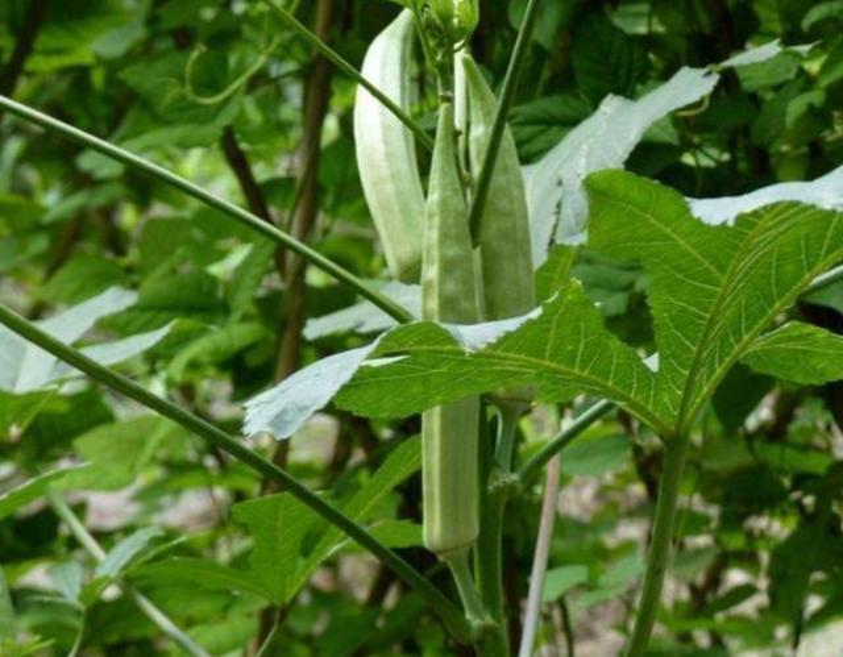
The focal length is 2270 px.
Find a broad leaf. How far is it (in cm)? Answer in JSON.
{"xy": [506, 361], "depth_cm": 78.1}
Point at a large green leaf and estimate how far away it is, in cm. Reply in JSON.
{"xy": [298, 535], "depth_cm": 95.4}
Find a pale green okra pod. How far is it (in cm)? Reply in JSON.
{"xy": [391, 152], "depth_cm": 89.7}
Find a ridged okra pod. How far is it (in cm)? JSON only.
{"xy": [449, 308], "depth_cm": 83.4}
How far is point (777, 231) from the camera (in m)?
0.766
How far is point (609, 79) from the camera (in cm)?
113.8
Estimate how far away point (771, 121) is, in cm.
114.3
